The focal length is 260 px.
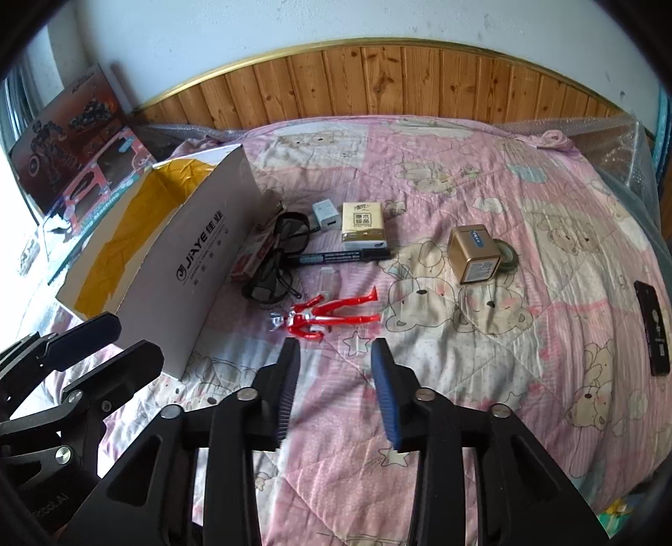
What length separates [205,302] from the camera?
0.995 feet

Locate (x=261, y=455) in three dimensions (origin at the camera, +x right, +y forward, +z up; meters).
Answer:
(-0.068, 0.200, -0.170)

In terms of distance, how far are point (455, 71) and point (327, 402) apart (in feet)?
2.309

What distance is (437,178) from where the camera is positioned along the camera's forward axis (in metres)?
0.405

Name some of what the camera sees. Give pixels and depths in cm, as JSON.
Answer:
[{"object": "quilt", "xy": [483, 378], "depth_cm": 21.1}, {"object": "gold tin", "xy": [475, 252], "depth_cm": 24.8}, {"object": "tape roll", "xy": [506, 254], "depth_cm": 28.7}]

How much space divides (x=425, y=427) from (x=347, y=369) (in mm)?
183

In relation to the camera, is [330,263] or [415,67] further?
[415,67]

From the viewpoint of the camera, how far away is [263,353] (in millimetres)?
267

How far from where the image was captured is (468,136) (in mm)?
497

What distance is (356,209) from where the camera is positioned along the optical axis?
341 millimetres

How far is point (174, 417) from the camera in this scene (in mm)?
62

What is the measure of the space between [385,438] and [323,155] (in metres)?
0.504

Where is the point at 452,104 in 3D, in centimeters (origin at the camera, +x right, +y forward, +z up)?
(30.0, 49.2, 43.8)

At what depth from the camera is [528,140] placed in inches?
18.44

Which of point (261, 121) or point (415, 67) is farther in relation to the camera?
point (261, 121)

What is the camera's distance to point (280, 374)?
92 mm

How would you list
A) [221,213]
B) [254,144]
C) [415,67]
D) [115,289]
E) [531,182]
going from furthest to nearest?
[254,144] → [415,67] → [531,182] → [115,289] → [221,213]

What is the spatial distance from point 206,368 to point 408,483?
0.805 feet
